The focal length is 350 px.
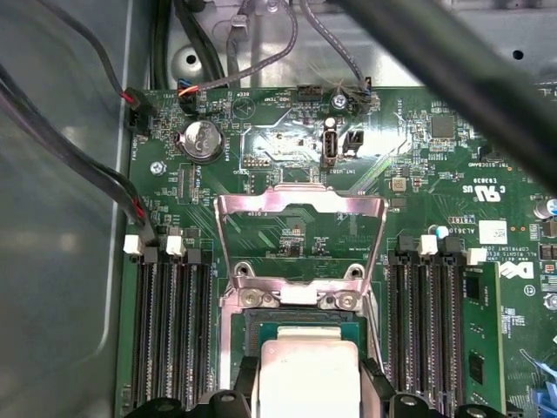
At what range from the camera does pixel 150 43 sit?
0.669 feet

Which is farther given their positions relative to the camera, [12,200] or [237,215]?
[237,215]

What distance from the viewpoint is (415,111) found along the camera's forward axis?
0.18m

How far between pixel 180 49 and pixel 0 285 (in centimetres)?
15.8

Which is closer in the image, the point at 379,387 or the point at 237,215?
the point at 379,387

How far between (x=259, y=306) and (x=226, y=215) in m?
0.05

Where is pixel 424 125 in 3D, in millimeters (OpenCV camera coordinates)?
(74, -45, 175)

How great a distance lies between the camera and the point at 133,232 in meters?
0.18

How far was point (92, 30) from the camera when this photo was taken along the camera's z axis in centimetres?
15.2

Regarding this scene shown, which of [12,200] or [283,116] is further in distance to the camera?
[283,116]

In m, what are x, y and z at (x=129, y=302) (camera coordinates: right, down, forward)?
(-0.075, 0.045, 0.172)

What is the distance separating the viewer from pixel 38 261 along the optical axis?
4.87 inches

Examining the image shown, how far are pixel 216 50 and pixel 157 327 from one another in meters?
0.16

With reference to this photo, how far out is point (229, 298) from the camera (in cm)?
17.0

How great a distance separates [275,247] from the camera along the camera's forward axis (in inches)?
6.81

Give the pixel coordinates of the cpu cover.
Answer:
(365, 205)

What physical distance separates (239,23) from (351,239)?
0.461ft

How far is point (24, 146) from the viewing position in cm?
11.6
